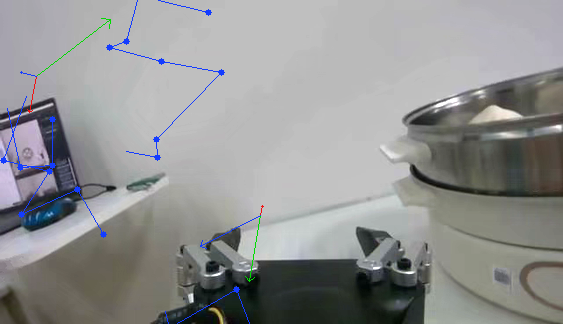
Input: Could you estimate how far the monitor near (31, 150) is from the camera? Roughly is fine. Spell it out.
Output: seventy-one centimetres
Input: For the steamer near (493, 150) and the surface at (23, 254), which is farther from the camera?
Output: the surface at (23, 254)
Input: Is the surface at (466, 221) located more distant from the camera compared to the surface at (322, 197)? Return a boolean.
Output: false
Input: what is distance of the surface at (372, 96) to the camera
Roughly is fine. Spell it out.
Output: sixty-seven centimetres
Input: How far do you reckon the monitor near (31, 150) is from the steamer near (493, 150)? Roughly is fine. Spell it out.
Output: ninety-four centimetres
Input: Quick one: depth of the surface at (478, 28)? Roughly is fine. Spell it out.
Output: sixty-one centimetres
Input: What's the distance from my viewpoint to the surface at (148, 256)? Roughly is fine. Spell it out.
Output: eighty-three centimetres
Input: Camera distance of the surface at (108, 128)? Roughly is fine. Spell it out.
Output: seventy-six centimetres
